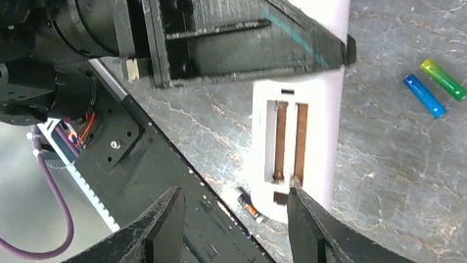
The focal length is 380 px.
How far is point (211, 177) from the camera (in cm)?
40.4
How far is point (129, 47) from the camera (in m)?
0.183
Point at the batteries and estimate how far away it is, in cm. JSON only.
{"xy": [423, 95], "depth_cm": 31.6}
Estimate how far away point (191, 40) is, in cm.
18.6
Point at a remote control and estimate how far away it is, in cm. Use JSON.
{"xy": [289, 143], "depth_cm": 18.9}
